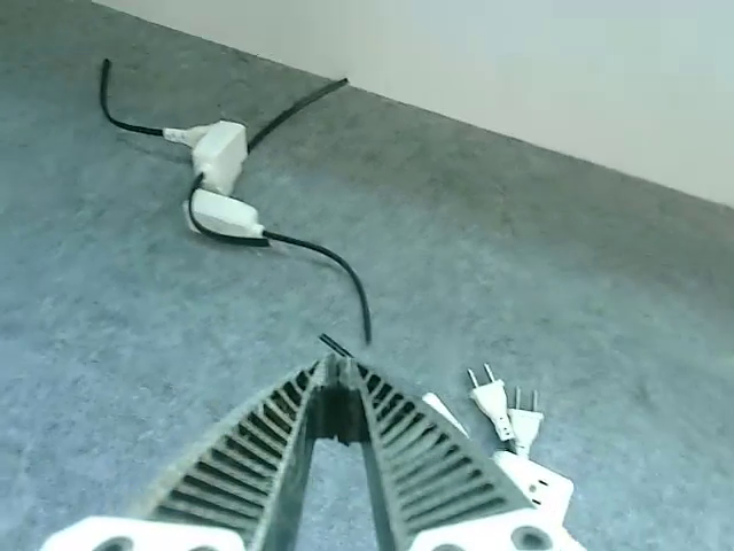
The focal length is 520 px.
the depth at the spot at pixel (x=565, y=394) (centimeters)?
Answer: 37.1cm
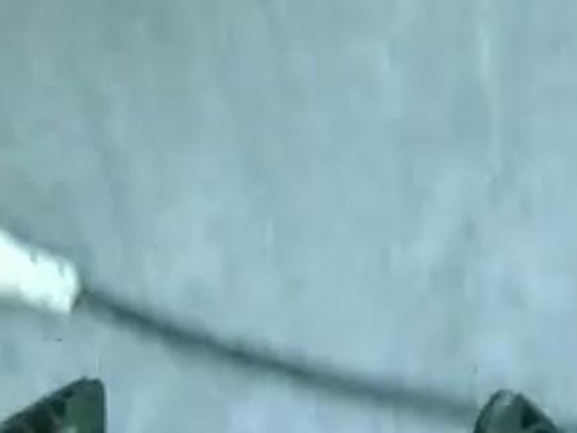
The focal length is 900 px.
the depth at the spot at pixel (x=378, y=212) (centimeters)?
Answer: 23.3cm
